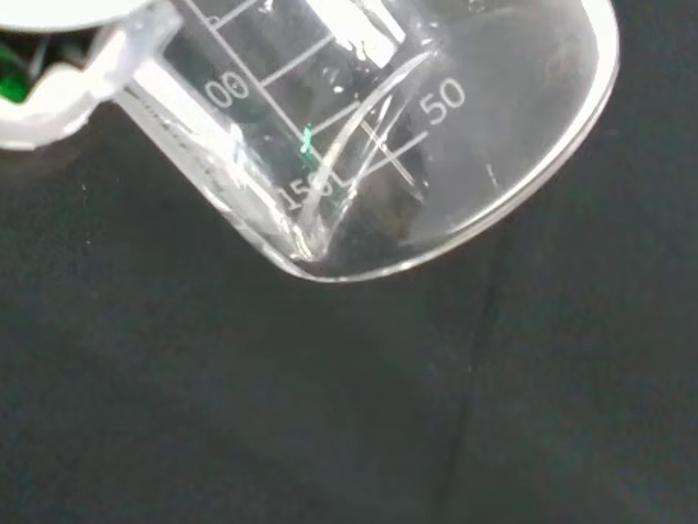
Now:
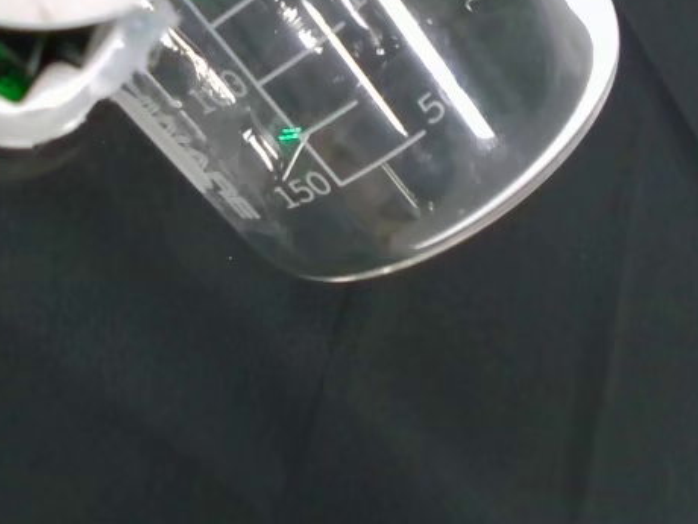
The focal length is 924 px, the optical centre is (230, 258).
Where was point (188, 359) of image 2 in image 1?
[306, 382]
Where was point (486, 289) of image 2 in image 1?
[659, 287]
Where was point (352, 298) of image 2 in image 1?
[495, 306]
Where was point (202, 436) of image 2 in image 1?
[330, 467]
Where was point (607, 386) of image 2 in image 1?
out of view
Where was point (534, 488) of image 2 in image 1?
out of view
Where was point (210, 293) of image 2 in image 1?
[325, 310]
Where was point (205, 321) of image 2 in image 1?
[322, 340]
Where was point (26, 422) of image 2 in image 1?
[128, 459]
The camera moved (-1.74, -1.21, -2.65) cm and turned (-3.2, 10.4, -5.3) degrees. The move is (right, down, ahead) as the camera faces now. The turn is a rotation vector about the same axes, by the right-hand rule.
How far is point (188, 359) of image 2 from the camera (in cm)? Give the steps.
In image 1: (306, 382)
Lens distortion: small
Without the rotation = (306, 382) rotated by (3.2, -10.4, 5.3) degrees = (129, 329)
Disparity in x = 129 - 188 = -59 px
Pixels from centre = 129 - 230 = -101 px
Depth = (focal length * move right - pixels from centre * move ahead) / disparity = (924 * (-1.74) - (-101) * (-2.65)) / (-59) = (-1607.76 - 267.65) / (-59) = -1875.41 / (-59) = 31.8 cm
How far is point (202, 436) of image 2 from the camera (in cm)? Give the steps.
In image 1: (330, 467)
Lens distortion: small
Without the rotation = (330, 467) rotated by (3.2, -10.4, 5.3) degrees = (145, 414)
Disparity in x = 145 - 202 = -57 px
Pixels from centre = 145 - 230 = -85 px
Depth = (focal length * move right - pixels from centre * move ahead) / disparity = (924 * (-1.74) - (-85) * (-2.65)) / (-57) = (-1607.76 - 225.25) / (-57) = -1833.01 / (-57) = 32.2 cm
